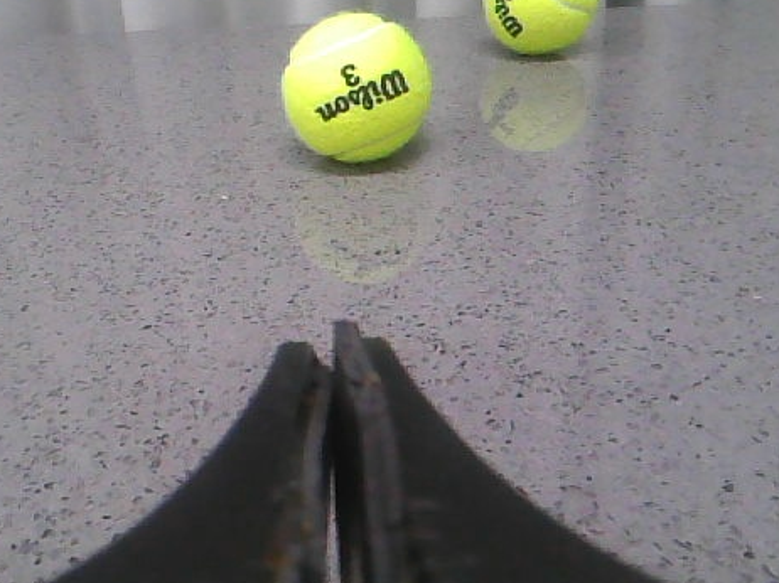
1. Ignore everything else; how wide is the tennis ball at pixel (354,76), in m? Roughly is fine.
approx. 0.06 m
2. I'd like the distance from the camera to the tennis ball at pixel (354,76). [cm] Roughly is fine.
approx. 33 cm
